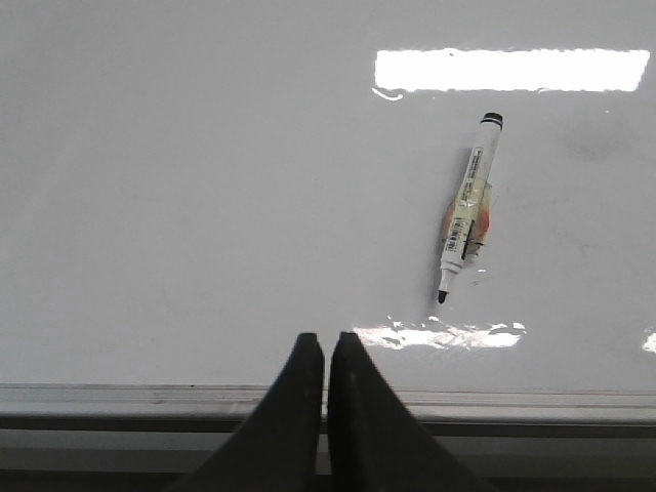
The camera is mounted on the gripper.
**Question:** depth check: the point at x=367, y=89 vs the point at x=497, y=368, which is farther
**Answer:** the point at x=367, y=89

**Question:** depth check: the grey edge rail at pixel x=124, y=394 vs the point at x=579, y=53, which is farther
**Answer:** the point at x=579, y=53

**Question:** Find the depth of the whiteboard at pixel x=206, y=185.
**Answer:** around 36.0 cm

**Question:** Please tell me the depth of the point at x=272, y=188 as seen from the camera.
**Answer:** around 36.0 cm

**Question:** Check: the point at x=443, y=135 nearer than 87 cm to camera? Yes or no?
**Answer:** yes

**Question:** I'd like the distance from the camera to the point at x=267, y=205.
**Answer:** around 35.6 cm

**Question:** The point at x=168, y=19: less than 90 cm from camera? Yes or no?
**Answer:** yes

